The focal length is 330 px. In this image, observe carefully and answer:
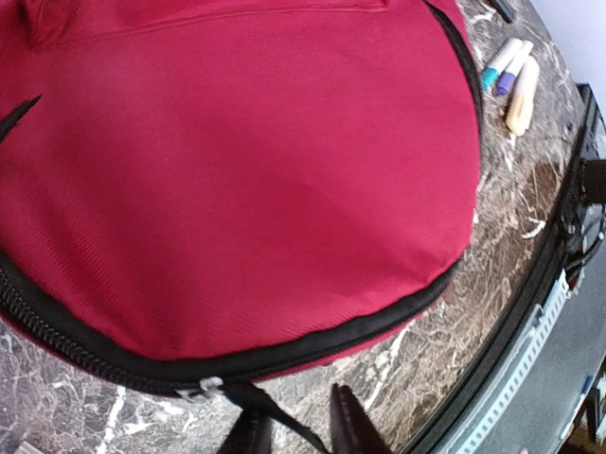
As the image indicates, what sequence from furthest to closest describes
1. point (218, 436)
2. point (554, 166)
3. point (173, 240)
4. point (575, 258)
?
1. point (575, 258)
2. point (554, 166)
3. point (218, 436)
4. point (173, 240)

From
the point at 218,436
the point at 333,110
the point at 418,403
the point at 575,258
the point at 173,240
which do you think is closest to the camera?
the point at 173,240

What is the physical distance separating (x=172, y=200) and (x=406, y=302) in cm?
11.3

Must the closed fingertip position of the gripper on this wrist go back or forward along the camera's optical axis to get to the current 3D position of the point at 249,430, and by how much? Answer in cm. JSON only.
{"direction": "back", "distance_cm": 2.7}

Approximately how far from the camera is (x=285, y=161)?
15.0 centimetres

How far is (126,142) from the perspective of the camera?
5.17 inches

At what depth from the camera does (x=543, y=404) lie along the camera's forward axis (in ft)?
1.082

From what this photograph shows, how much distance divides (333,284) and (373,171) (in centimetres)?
6.2

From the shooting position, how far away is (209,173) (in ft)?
0.454

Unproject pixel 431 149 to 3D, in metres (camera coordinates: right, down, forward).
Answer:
(0.076, -0.044, 0.167)

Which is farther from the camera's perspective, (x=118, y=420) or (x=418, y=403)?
(x=418, y=403)

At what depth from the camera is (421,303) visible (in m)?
0.143

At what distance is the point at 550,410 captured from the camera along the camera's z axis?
1.137 ft

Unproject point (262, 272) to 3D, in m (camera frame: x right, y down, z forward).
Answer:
(-0.013, 0.018, 0.130)

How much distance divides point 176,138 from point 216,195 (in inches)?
1.30

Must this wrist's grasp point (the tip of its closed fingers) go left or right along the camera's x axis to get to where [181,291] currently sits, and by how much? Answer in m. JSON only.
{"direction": "left", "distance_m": 0.047}

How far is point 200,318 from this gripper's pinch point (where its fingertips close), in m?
0.051

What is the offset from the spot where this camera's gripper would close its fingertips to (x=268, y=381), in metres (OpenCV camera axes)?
(-0.019, 0.044, 0.099)

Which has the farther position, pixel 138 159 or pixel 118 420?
pixel 118 420

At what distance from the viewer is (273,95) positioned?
0.494 feet

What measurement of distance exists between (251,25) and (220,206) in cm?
10.1

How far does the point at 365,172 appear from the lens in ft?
0.515

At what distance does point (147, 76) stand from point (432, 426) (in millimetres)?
346

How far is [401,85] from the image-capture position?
0.546 ft

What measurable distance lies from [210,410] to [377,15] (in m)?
0.272

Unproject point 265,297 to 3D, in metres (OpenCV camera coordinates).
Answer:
(-0.012, 0.027, 0.127)

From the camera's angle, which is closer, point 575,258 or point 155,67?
point 155,67
